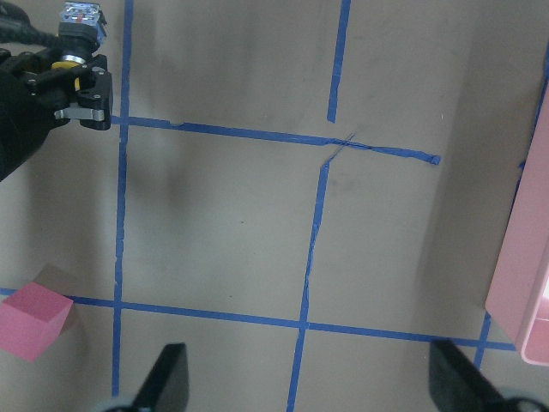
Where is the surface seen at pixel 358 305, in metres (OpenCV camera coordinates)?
(0.105, 0.124, 0.509)

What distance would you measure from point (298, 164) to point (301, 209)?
2.15 inches

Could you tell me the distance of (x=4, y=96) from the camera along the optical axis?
0.891 ft

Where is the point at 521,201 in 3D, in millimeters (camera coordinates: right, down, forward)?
(285, -7, 459)

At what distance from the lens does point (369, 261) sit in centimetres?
49.7

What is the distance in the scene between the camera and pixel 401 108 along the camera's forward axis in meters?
0.460

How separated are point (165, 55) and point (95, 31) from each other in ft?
0.261

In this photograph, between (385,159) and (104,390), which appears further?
(104,390)

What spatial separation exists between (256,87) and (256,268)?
21.8cm

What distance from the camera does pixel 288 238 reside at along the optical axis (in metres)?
0.493

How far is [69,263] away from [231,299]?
211 millimetres

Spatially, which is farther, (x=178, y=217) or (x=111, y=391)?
(x=111, y=391)

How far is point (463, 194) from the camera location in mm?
478

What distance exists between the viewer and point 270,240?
494mm

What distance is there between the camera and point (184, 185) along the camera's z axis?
48.3 centimetres

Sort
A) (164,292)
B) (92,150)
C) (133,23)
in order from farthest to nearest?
(164,292) → (92,150) → (133,23)

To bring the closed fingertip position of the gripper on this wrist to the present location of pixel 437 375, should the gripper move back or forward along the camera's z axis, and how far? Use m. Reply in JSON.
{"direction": "back", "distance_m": 0.022}

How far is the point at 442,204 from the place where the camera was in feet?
1.577

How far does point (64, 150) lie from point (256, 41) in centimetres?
26.3

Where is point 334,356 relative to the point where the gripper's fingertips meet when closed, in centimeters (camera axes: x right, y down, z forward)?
(6.5, 13.8, 36.3)

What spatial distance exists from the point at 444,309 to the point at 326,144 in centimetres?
26.0

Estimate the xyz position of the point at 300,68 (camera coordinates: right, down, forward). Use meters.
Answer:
(0.029, -0.159, 0.454)

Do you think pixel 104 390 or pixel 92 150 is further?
pixel 104 390

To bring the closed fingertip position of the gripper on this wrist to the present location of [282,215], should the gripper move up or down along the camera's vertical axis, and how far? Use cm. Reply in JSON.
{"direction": "up", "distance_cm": 4.9}

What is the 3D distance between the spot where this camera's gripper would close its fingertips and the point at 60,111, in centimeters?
28.1

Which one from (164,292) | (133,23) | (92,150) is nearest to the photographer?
(133,23)

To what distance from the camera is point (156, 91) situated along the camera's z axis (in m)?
0.463
